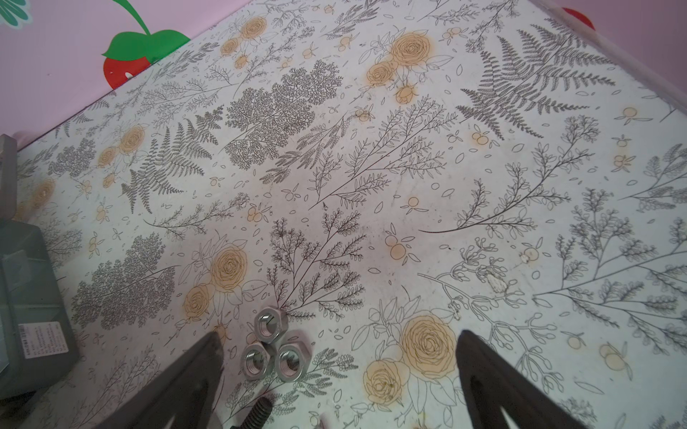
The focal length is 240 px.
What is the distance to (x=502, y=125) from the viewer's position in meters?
0.211

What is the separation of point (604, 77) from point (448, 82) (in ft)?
0.402

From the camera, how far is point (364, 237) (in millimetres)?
210

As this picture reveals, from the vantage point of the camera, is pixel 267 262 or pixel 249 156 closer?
pixel 267 262

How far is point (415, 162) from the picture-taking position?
220 millimetres

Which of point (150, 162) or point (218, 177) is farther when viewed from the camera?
point (150, 162)

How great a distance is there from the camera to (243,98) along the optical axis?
29.8 cm

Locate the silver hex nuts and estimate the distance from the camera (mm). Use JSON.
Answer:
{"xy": [270, 327], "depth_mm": 200}

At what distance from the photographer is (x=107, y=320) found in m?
0.246

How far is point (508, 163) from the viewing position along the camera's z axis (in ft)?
0.656

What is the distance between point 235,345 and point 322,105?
0.771 ft

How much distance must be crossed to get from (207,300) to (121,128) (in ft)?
0.925

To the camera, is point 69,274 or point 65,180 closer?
point 69,274

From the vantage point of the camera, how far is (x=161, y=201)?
0.279 metres

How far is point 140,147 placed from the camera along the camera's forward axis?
0.317 m

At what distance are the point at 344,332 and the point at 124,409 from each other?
0.486ft

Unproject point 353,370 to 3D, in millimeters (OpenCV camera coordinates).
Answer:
(11, 112, 181)

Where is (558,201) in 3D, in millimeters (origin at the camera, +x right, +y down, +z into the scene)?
(167, -6, 183)
